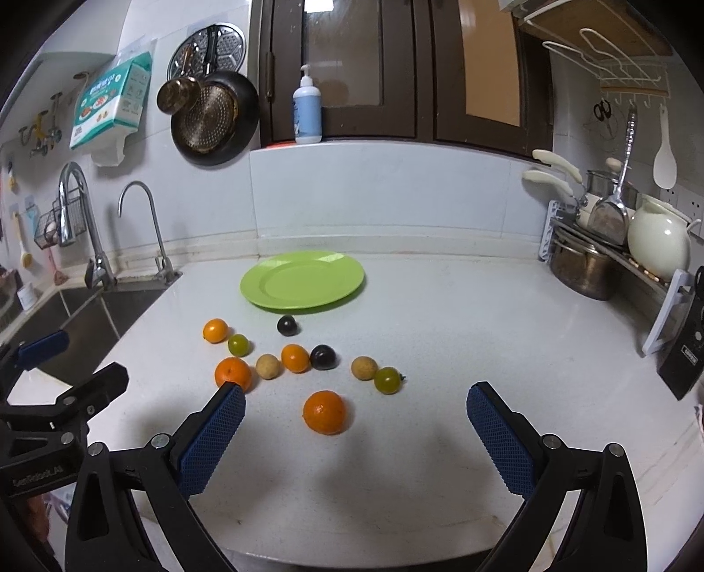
**Question:** depth from camera for the point at (460, 147)
**Answer:** 528 millimeters

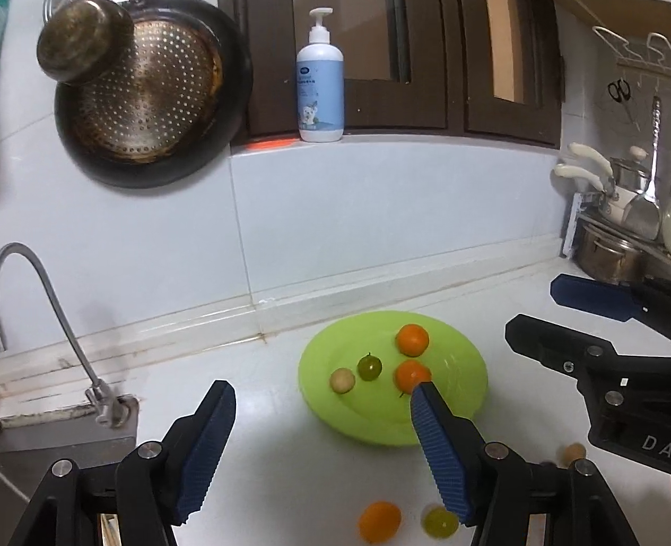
**Question:** depth from camera for the point at (275, 402)
**Answer:** 337 millimeters

